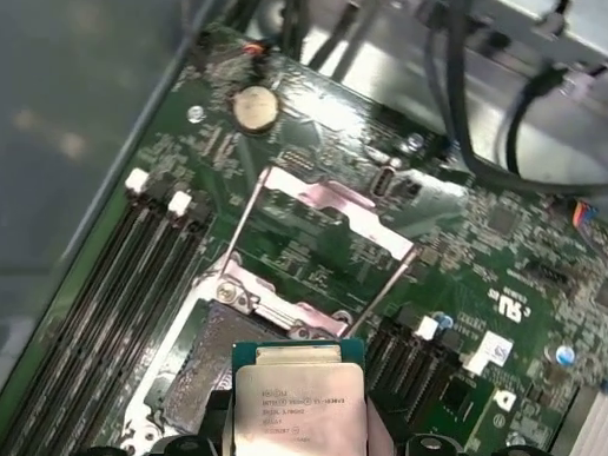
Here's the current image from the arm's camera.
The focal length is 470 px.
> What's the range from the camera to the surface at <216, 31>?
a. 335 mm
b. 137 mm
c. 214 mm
c
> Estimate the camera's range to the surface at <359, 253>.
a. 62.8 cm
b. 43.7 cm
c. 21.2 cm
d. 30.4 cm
c
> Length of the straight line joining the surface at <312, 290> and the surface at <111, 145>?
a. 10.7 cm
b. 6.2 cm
a
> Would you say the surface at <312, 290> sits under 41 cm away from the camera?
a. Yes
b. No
a
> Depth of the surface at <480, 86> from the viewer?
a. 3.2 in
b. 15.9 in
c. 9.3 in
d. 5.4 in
c
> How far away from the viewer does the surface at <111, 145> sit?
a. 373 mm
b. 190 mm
b
